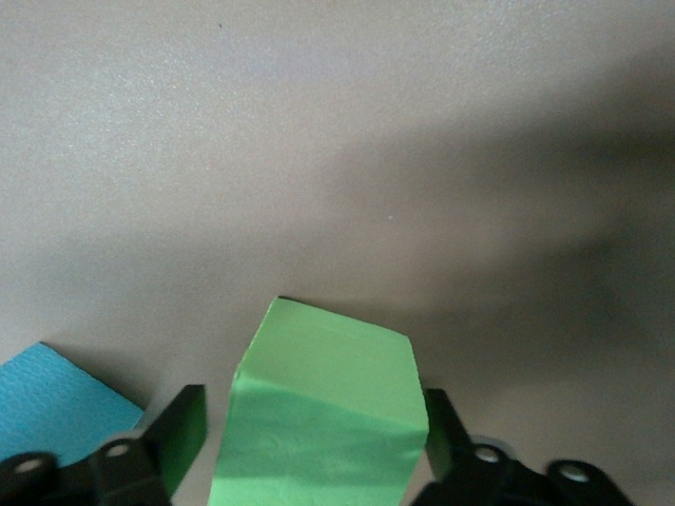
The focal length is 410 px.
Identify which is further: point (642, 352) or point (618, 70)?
point (642, 352)

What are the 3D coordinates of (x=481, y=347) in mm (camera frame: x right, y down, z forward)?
(60, 38, 173)

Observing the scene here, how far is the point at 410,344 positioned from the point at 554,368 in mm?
62

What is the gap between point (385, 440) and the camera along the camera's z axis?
0.390 feet

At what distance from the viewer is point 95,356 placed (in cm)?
18.5

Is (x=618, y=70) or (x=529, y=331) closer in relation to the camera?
(x=618, y=70)

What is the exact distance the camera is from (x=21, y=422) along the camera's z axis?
15.2cm

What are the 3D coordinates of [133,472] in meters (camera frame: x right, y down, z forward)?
(-0.049, 0.051, 0.095)

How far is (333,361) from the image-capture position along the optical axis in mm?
134

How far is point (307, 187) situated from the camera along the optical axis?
0.519ft

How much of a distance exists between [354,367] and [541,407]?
3.94 inches

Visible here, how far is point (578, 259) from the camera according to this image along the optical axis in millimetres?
160

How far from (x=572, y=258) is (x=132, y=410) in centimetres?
20.2

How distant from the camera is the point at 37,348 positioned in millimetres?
180

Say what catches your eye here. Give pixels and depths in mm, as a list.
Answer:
- green block (327, 406): 114 mm
- light blue block (53, 406): 164 mm

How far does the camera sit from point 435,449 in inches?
5.33

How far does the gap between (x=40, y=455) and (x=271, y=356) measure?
0.205 feet

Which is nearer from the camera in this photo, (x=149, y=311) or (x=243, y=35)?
(x=243, y=35)
